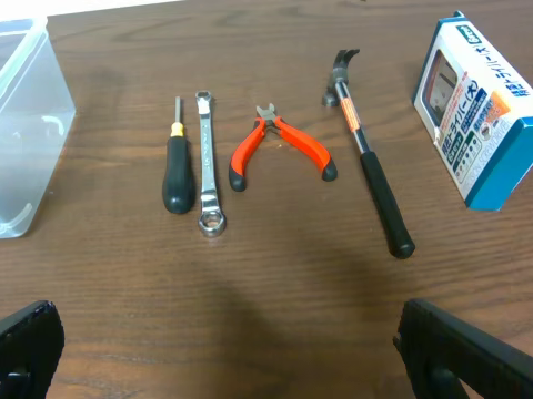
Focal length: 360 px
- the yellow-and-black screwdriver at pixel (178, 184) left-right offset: 35 millimetres left
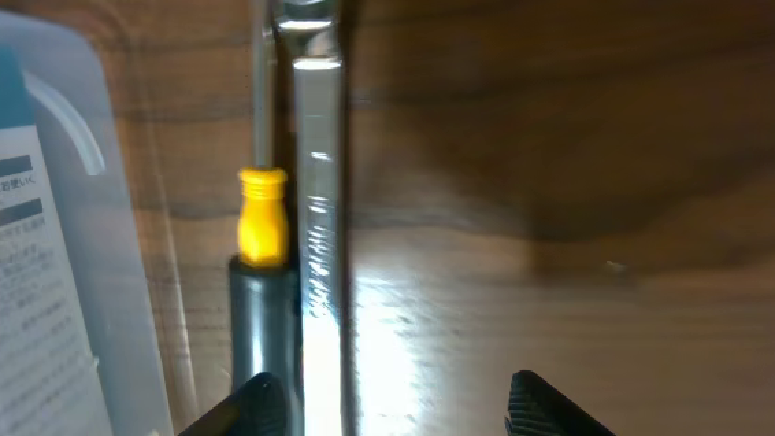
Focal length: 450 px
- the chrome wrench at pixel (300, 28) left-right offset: 20 millimetres left
